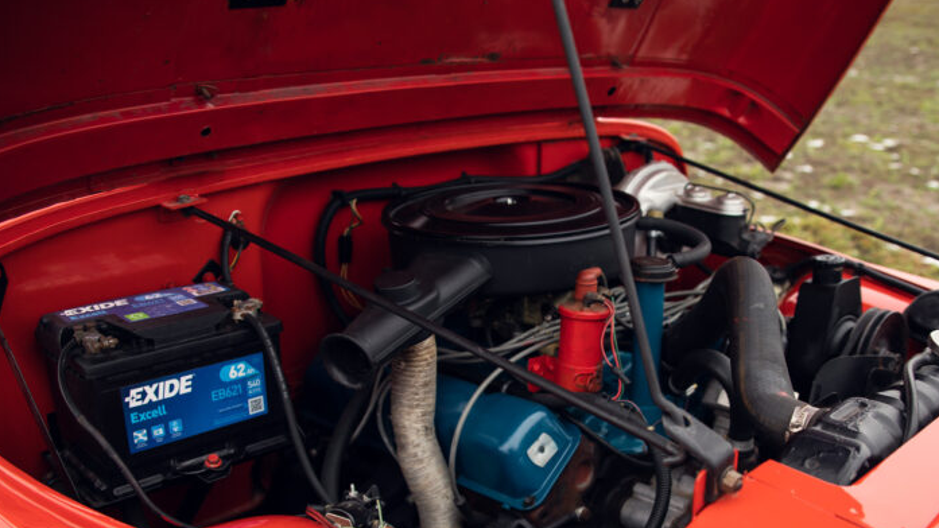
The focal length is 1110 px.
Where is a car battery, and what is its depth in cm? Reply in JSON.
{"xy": [160, 388], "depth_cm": 111.8}
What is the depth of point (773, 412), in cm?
112.0
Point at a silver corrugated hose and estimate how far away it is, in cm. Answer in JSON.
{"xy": [422, 439], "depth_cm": 124.8}
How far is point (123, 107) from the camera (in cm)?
112.7
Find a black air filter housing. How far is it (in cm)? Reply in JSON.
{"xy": [512, 232], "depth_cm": 126.8}
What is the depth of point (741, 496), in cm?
93.8
